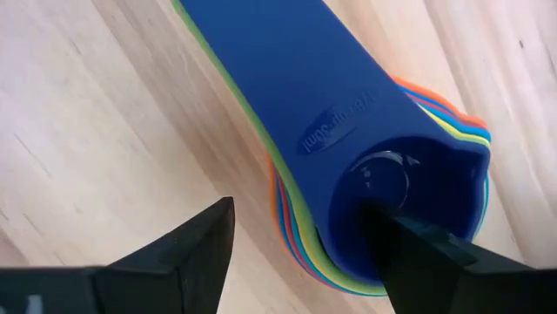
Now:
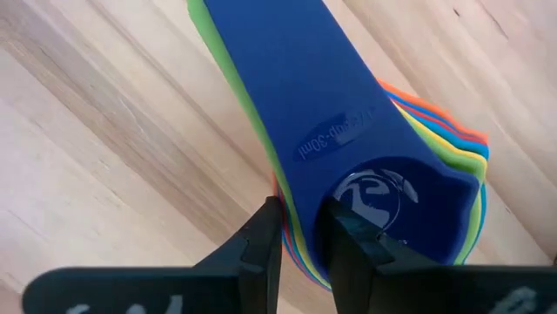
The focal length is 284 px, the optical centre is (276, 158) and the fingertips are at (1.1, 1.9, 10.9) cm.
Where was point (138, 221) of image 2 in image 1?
[159, 175]
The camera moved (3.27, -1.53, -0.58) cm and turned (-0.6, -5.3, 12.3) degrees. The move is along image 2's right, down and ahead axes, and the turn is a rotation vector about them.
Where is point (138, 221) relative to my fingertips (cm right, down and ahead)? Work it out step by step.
In image 1: (159, 175)
Lens distortion: small
Without the rotation = (159, 175) rotated by (0.6, 5.3, -12.3) degrees = (194, 193)
Parallax in x = 194 - 138 = 56 px
Pixels from centre = 194 - 276 = -82 px
Depth = (focal length × move right - pixels from centre × move ahead) / parallax = (284 × 3.27 - (-82) × (-0.58)) / 56 = (928.68 - 47.56) / 56 = 881.12 / 56 = 15.7 cm
Right of the camera = (x - centre x) × depth / focal length = (138 - 276) × 15.7 / 284 = -7.6 cm
Down from the camera = (y - centre y) × depth / focal length = (221 - 158) × 15.7 / 284 = 3.5 cm
From the fingertips = (right, down, depth) - fingertips = (-7.6, 3.5, 15.7) - (1.1, 1.9, 10.9) = (-8.7, 1.6, 4.8) cm
Between the fingers? no
